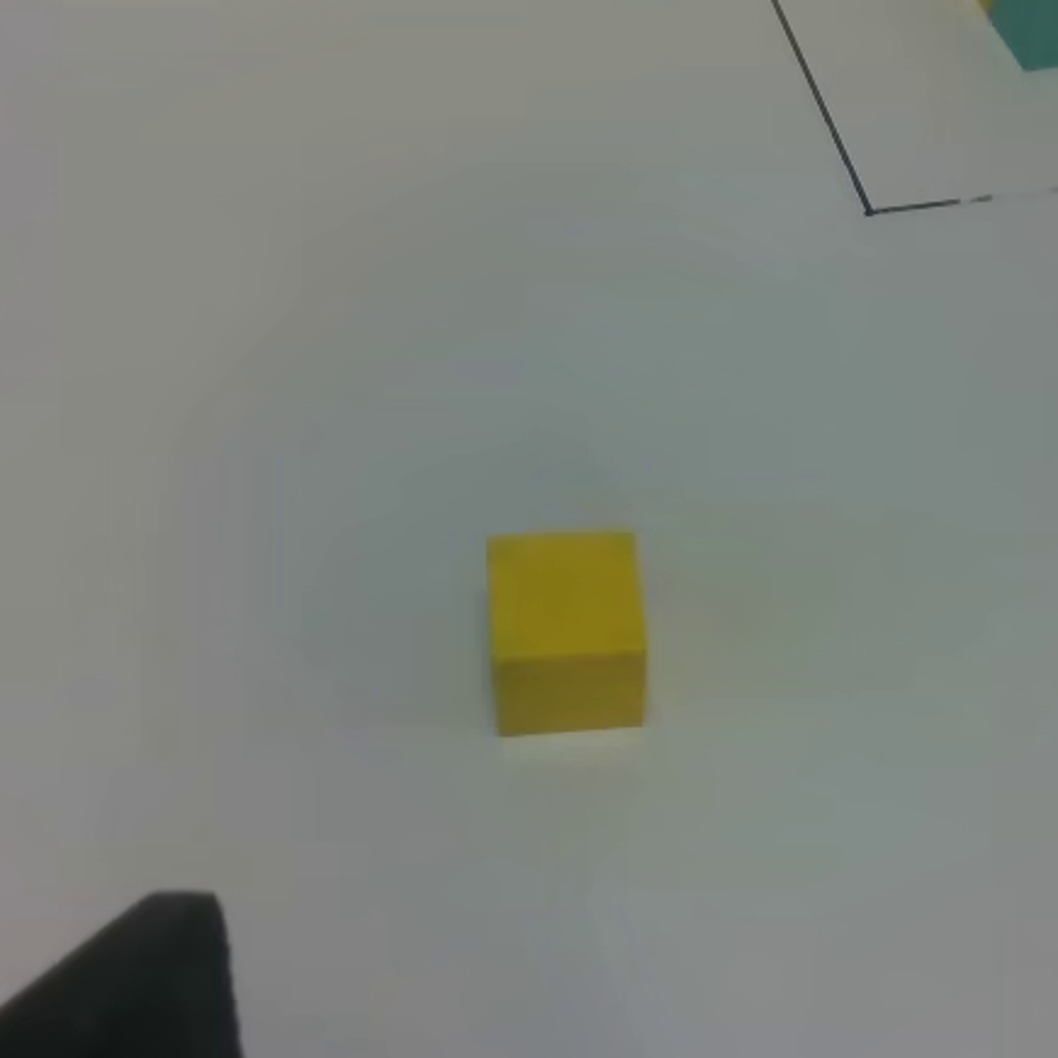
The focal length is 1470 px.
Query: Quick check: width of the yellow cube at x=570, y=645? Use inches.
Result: About 1.5 inches.
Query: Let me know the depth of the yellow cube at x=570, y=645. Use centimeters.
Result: About 37.6 centimeters.
